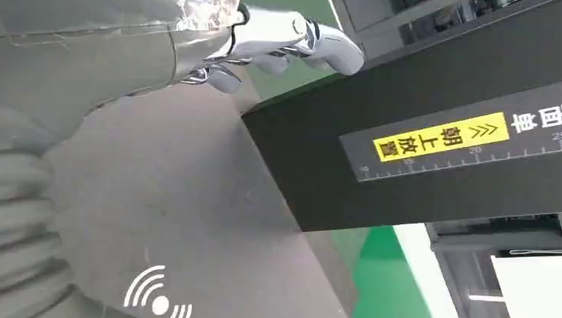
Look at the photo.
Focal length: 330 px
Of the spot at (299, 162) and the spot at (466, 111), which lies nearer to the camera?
The spot at (466, 111)
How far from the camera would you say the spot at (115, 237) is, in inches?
7.8 inches
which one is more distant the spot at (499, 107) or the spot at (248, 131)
The spot at (248, 131)
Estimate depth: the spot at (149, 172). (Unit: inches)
8.8 inches
